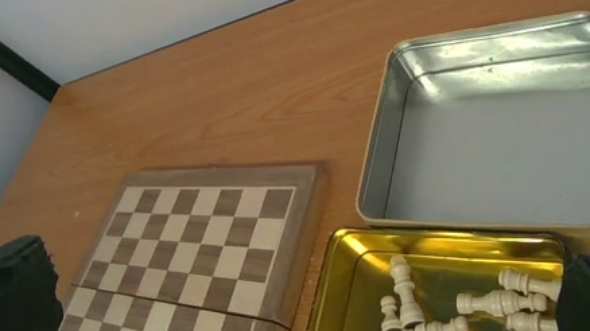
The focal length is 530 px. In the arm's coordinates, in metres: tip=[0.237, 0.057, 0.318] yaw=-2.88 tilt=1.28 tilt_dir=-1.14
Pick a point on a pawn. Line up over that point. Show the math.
Pawn: at (391, 324)
Spot straight below the gripper: below the image
Offset right in the image ≈ -0.103 m
Offset up in the image ≈ 0.092 m
Image right, in the arm's axes = (cos(yaw), sin(yaw)) = (cos(-2.88), sin(-2.88)) = (-0.966, -0.259)
Image up, in the arm's axes = (-sin(yaw), cos(yaw)) = (0.259, -0.966)
Move = offset right · image right + offset up · image up = -0.103 · (-0.966, -0.259) + 0.092 · (0.259, -0.966) = (0.123, -0.062) m
New position = tip + move = (0.237, 0.057) + (0.123, -0.062) = (0.360, -0.005) m
Length of the move = √(0.123² + (-0.062)²) = 0.138 m
Lined up already (within 0.02 m)? 0.138 ≥ 0.02, so no
